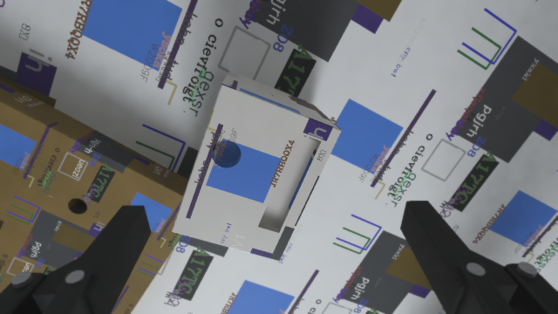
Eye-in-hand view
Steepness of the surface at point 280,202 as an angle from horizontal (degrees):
0
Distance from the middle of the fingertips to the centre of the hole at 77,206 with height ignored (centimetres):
14
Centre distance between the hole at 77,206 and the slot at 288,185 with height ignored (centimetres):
14
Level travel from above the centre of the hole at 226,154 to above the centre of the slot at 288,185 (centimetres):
4
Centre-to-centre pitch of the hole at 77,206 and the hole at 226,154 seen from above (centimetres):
12
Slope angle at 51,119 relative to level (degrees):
90
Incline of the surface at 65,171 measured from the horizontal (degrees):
0
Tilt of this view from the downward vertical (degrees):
21
